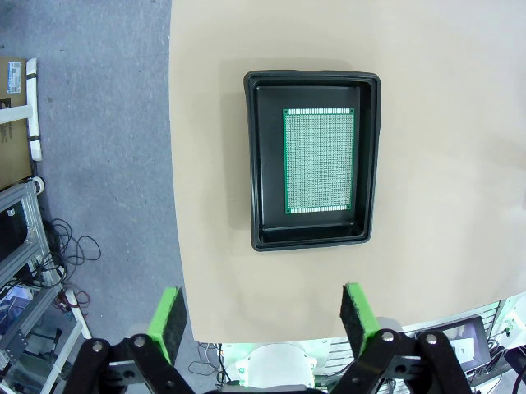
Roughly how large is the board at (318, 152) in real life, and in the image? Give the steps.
Physical span ≈ 11.9 cm
Endpoints: (318, 108), (320, 211)
Span in pixels = sqrt((320 - 318)^2 + (211 - 108)^2) = 103 px
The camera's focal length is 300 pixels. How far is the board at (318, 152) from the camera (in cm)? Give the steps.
Distance from the camera = focal length * physical span / span in pixels = 300 * 11.9 / 103 = 34.7 cm
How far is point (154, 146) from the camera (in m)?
1.147
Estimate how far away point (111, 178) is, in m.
1.182
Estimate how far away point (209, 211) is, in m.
0.340
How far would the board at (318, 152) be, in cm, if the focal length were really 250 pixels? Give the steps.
Distance from the camera = focal length * physical span / span in pixels = 250 * 11.9 / 103 = 28.9 cm
